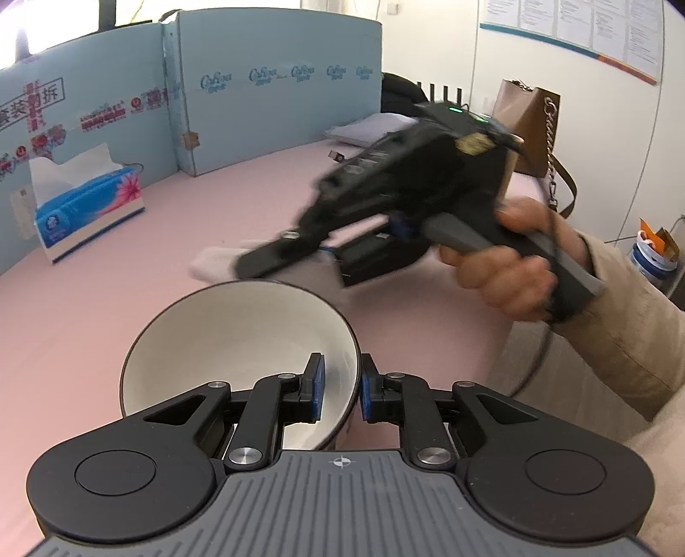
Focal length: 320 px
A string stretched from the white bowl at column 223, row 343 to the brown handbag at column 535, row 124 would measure 61 centimetres.
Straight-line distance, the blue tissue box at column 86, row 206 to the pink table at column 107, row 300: 16 centimetres.
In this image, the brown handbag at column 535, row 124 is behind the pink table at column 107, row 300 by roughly 22 centimetres.
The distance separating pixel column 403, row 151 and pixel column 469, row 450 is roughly 14 centimetres.
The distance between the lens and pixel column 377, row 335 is 22 centimetres.
